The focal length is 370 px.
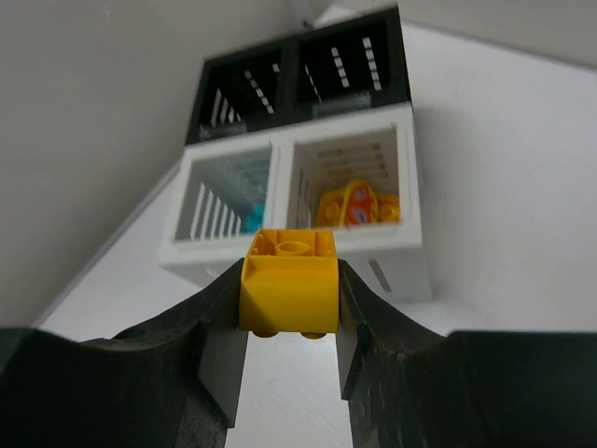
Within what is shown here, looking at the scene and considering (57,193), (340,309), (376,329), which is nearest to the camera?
(376,329)

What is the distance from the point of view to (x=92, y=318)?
437 millimetres

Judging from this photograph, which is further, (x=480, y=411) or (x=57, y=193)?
(x=57, y=193)

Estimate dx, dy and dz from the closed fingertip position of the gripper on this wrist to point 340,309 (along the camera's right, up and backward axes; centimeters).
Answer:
(1.6, -0.9, 3.3)

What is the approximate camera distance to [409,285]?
0.890 ft

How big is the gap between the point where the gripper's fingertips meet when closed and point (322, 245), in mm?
17

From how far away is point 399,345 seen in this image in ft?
0.221

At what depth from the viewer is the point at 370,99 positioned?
0.263 meters

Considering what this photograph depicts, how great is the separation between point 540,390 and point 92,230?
22.33 inches

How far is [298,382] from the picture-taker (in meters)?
0.323

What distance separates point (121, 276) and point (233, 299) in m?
0.403

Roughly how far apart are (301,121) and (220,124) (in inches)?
2.89

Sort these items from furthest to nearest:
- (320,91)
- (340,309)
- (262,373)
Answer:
(320,91), (262,373), (340,309)

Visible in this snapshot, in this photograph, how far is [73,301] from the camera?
0.460 metres

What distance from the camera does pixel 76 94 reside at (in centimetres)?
41.5

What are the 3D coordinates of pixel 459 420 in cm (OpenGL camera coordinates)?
(1.5, -1.9, -3.5)

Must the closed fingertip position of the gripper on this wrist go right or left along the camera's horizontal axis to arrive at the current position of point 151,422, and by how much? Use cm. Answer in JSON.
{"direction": "left", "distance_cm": 1.9}

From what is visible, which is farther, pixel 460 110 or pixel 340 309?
pixel 460 110

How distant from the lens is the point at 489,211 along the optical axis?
1.085 ft

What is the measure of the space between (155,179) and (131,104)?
0.369 ft

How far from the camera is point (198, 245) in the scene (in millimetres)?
260

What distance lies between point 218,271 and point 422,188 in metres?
0.209

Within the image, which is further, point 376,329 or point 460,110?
point 460,110

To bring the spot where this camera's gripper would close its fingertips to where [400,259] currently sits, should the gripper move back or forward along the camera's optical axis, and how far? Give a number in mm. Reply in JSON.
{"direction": "forward", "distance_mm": 76}

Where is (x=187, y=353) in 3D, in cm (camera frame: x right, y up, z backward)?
(-2.3, -2.5, -6.9)

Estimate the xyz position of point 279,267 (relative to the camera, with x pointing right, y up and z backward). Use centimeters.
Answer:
(-0.9, -1.6, -12.7)

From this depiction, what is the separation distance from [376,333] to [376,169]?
23.0cm
